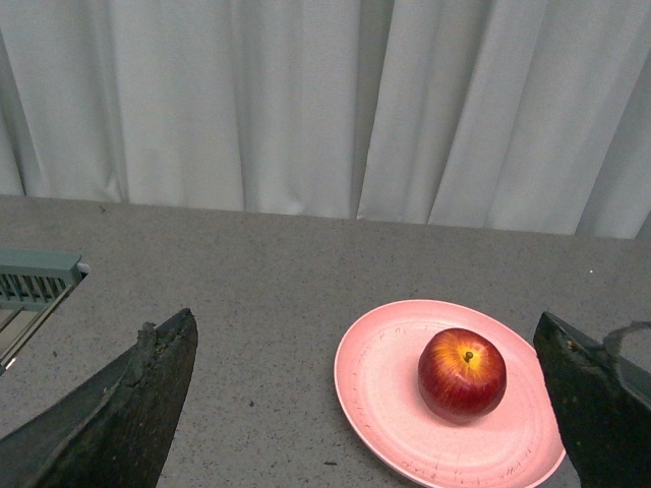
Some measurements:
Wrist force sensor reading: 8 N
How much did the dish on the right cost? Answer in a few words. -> I can't tell from the photo.
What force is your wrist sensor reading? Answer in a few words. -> It reads 8 N.
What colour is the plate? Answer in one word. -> Pink
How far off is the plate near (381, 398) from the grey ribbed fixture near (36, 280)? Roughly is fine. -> Around 50 cm.
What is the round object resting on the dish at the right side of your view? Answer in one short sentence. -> It is an apple.
